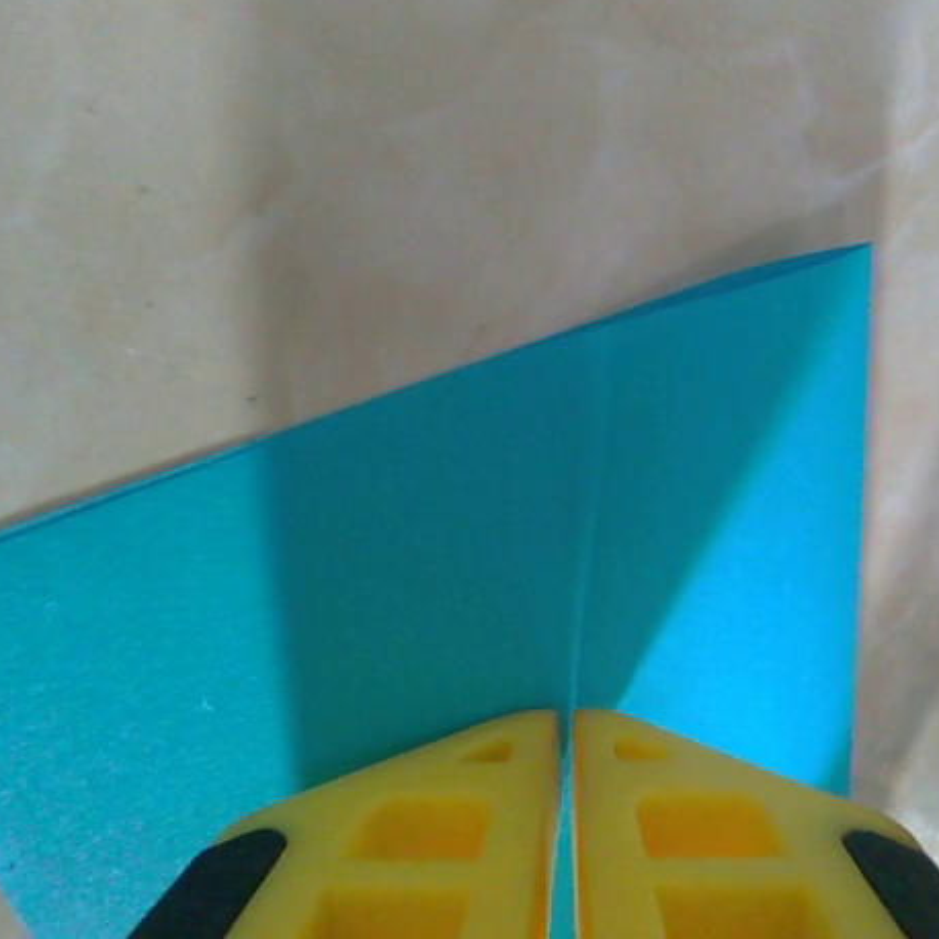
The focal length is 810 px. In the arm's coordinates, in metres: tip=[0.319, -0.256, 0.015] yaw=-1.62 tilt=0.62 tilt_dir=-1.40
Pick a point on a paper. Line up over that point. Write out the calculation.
Paper: pixel (601, 517)
Going straight down, the gripper lands at: (558, 745)
Offset right in the picture ≈ 0.005 m
Offset up in the picture ≈ 0.028 m
Picture right, in the arm's axes = (cos(yaw), sin(yaw)) = (cos(-1.62), sin(-1.62)) = (-0.049, -0.999)
Picture up, in the arm's axes = (-sin(yaw), cos(yaw)) = (0.999, -0.049)
Move = offset right * picture right + offset up * picture up = 0.005 * (-0.049, -0.999) + 0.028 * (0.999, -0.049) = (0.028, -0.006) m
Goal = tip + move = (0.319, -0.256) + (0.028, -0.006) = (0.347, -0.262) m
Length of the move = sqrt(0.028^2 + (-0.006)^2) = 0.029 m
Already lined up (within 0.02 m)? 0.029 >= 0.02, so no
